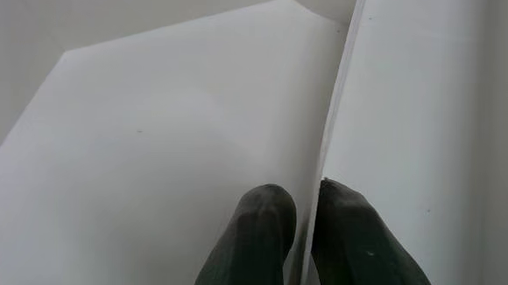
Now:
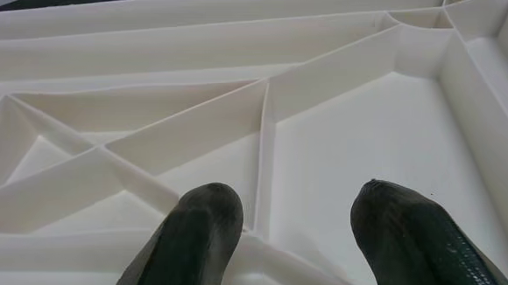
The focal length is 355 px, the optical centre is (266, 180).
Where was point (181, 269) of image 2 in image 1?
on the gripper
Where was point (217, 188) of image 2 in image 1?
on the gripper
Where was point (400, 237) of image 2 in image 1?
on the gripper
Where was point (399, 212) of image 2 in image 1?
on the gripper
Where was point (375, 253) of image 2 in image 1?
on the gripper
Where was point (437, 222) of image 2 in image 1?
on the gripper
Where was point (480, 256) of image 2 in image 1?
on the gripper
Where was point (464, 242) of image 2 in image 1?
on the gripper
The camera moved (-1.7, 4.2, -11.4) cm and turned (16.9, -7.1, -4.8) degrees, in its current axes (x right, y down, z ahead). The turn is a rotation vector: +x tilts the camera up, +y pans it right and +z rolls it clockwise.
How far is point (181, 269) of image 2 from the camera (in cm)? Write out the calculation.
Same point in image 1: it moves with the camera, so can't triangulate
Estimated depth ≈ 6.2 cm
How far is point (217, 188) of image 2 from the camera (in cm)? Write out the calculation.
Same point in image 1: it moves with the camera, so can't triangulate
Estimated depth ≈ 9.3 cm
